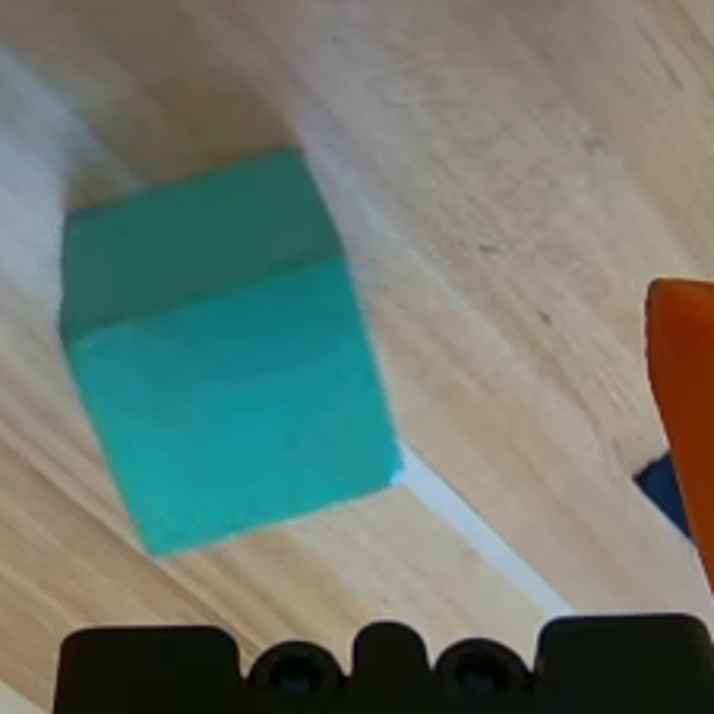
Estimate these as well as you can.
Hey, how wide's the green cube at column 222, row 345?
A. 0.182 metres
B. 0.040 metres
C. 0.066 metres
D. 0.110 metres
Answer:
B.
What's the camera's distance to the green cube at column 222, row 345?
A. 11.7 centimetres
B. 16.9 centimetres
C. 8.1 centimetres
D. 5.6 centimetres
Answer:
B.
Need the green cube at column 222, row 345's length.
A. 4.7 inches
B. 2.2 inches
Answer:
B.
